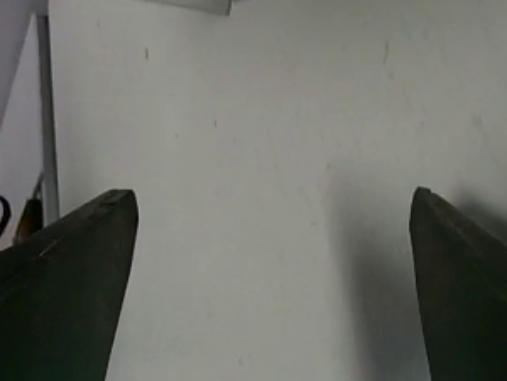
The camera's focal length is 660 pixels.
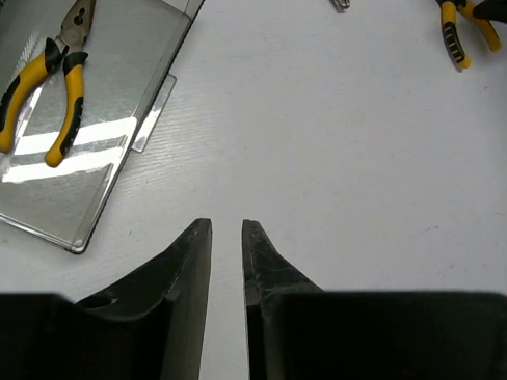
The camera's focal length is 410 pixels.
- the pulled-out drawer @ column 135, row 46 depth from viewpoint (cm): 36
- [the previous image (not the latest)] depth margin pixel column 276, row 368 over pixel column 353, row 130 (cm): 3
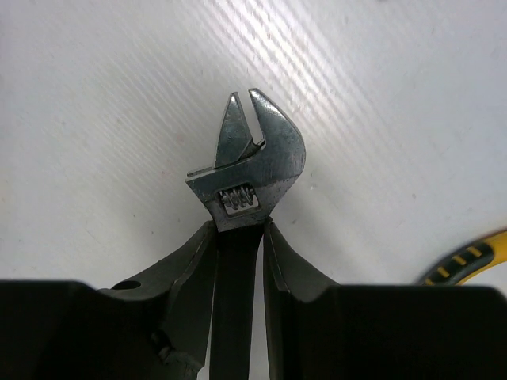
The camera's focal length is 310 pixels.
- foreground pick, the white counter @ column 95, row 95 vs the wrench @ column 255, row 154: wrench
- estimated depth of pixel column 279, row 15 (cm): 15
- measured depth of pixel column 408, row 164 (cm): 17
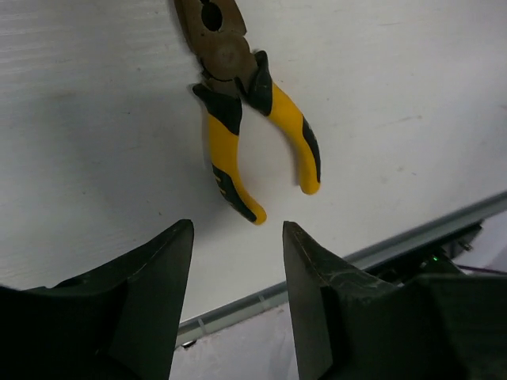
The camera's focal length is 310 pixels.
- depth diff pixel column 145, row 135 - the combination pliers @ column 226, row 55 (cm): 2
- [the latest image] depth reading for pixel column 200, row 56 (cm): 12
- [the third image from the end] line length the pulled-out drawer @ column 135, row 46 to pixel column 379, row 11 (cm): 29
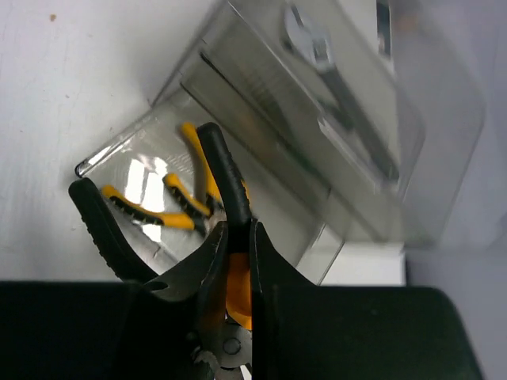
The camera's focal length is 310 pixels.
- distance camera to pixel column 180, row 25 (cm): 33
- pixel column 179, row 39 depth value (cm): 33
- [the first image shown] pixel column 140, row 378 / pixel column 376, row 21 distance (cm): 23
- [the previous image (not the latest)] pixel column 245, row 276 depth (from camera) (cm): 26
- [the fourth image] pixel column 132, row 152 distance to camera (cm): 14
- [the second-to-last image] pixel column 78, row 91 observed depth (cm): 12
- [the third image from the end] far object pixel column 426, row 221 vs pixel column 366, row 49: pixel column 426, row 221
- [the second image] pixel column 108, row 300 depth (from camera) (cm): 8
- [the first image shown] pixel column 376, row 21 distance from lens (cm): 18
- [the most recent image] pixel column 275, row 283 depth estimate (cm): 8
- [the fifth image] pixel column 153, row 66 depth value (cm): 31
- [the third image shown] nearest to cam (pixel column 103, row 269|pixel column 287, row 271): pixel column 287, row 271
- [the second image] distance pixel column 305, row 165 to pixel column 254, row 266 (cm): 33
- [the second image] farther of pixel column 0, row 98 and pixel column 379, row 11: pixel column 379, row 11
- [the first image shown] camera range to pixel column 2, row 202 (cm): 72
